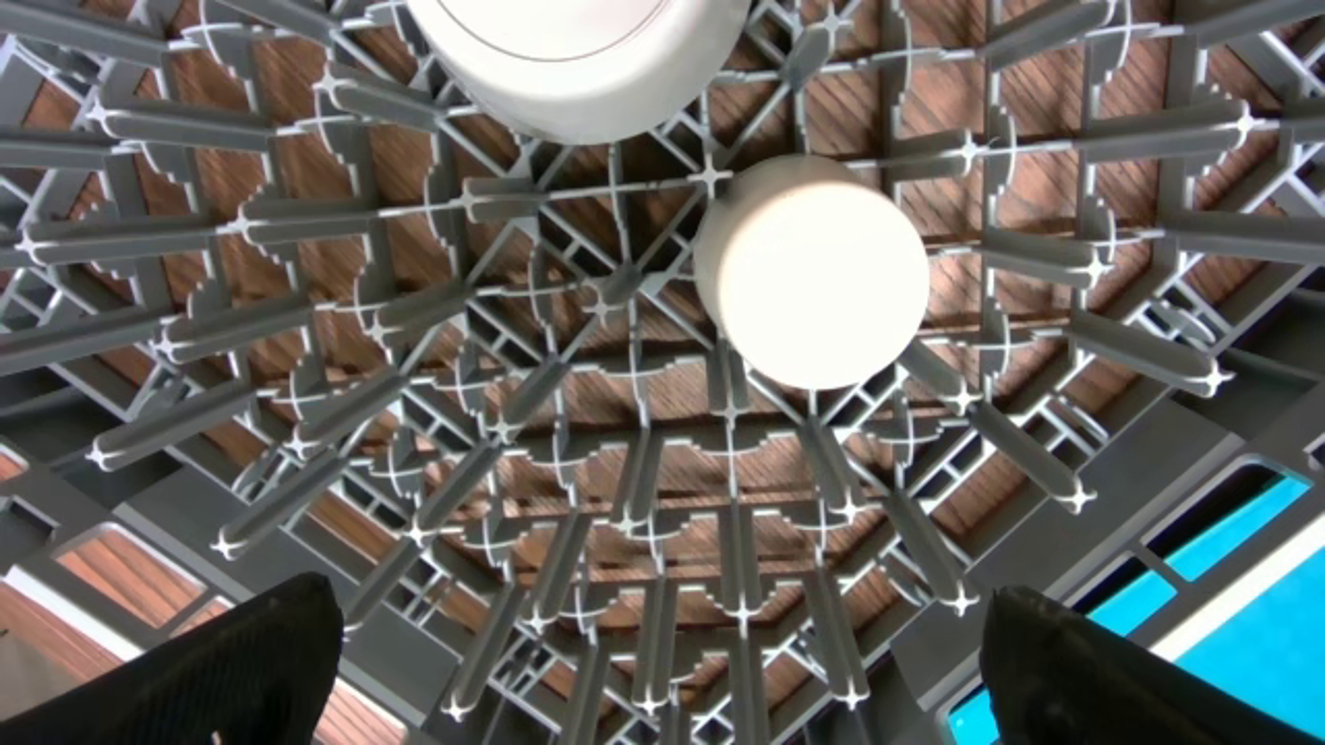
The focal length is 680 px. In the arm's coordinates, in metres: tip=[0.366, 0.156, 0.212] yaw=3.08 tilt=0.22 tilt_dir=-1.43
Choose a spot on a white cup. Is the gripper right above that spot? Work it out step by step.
White cup: pixel (812, 265)
Spot straight below the gripper: (683, 339)
Gap right in the image ≈ 0.036 m
Gap up in the image ≈ 0.041 m
Image right, in the arm's axes = (cos(yaw), sin(yaw)) = (cos(3.08), sin(3.08)) = (-0.998, 0.062)
Image up, in the arm's axes = (-sin(yaw), cos(yaw)) = (-0.062, -0.998)
Move = gap right * image right + gap up * image up = 0.036 * (-0.998, 0.062) + 0.041 * (-0.062, -0.998) = (-0.038, -0.039) m
Target = tip + move = (0.366, 0.156) + (-0.038, -0.039) = (0.328, 0.117) m
Length of the move = sqrt((-0.038)^2 + (-0.039)^2) = 0.054 m
Lined up (within 0.02 m)? 0.054 >= 0.02, so no
